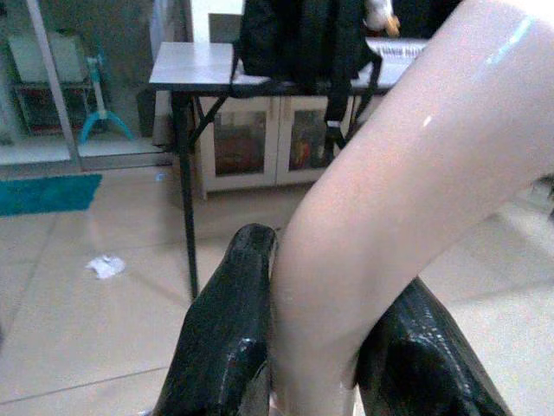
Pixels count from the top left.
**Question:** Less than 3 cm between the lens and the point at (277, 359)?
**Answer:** no

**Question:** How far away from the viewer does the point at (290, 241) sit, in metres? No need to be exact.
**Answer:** It's roughly 0.06 m from the lens.

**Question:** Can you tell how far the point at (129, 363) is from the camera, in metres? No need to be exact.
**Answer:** About 0.88 m.

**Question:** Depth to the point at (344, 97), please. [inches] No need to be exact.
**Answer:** The point at (344, 97) sits about 26 in away.

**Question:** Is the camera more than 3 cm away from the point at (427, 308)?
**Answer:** yes

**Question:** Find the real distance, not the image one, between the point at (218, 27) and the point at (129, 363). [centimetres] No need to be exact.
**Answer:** About 106 cm, straight-line.

